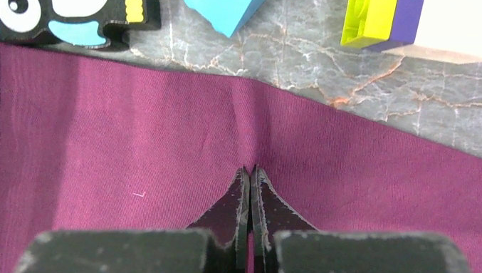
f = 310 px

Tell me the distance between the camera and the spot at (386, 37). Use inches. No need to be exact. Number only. 4
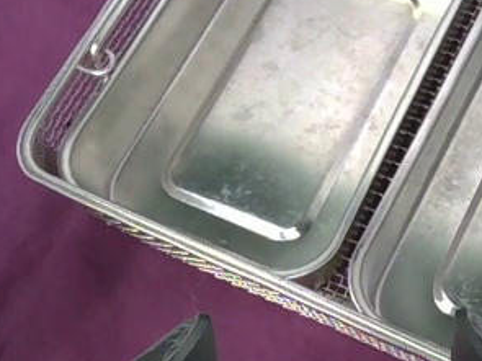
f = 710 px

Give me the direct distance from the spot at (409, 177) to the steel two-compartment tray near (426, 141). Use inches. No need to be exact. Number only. 1
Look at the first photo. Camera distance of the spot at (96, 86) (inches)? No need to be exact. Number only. 6
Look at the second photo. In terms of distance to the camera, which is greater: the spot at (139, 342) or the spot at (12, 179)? spot at (12, 179)
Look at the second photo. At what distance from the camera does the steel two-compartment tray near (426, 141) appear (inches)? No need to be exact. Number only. 14
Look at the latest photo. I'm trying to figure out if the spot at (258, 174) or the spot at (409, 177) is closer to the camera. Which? spot at (409, 177)
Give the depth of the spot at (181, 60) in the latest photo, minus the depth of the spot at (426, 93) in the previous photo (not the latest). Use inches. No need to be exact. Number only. 12
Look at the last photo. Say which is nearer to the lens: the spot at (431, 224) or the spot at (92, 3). spot at (431, 224)
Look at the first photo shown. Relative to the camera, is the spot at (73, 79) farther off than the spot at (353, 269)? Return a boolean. true
